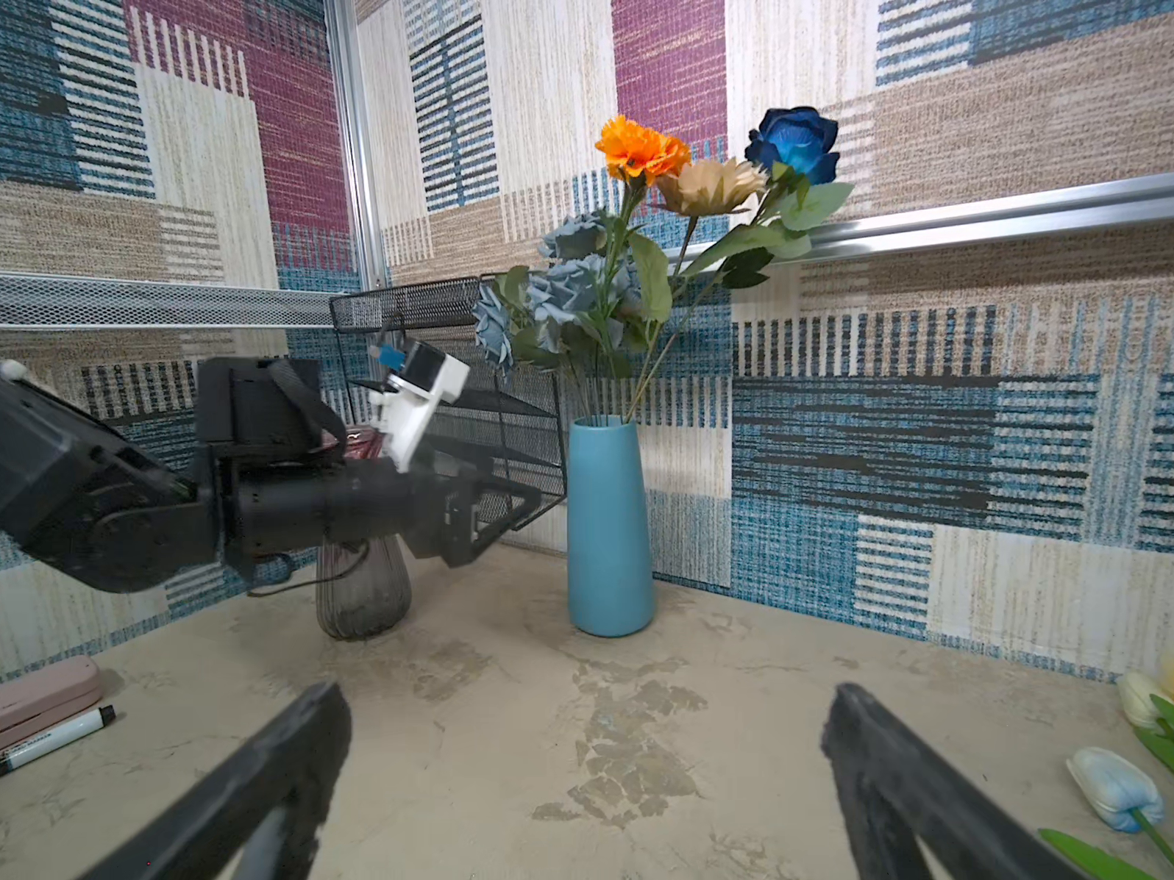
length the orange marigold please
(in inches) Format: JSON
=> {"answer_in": 2.5}
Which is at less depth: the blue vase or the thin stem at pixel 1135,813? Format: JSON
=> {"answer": "thin stem"}
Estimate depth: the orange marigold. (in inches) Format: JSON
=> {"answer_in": 14.4}
